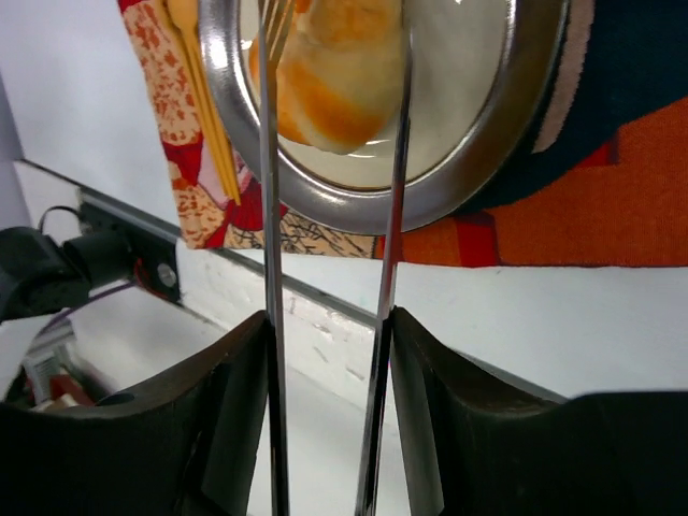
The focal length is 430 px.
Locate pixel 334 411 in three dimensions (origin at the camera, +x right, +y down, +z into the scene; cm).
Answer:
(-1.1, 14.1, 40.0)

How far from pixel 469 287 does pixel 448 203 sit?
0.231ft

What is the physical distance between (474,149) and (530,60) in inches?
1.74

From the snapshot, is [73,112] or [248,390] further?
[73,112]

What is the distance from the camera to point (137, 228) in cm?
47.4

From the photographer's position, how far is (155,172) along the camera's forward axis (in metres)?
0.425

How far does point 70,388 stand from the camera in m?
0.865

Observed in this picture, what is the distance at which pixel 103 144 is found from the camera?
465 millimetres

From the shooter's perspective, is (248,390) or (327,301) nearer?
(248,390)

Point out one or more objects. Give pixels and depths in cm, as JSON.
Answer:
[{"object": "bread", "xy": [333, 86], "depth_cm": 19.7}]

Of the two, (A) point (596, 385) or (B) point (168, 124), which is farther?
(B) point (168, 124)

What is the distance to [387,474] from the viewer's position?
387 millimetres

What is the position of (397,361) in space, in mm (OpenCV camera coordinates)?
(15, 29, 123)

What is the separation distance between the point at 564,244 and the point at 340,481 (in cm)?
34.6

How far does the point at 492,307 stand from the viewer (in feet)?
0.859

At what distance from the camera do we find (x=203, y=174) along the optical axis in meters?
0.369

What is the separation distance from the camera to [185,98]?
1.145 feet

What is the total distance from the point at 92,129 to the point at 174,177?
0.166 meters
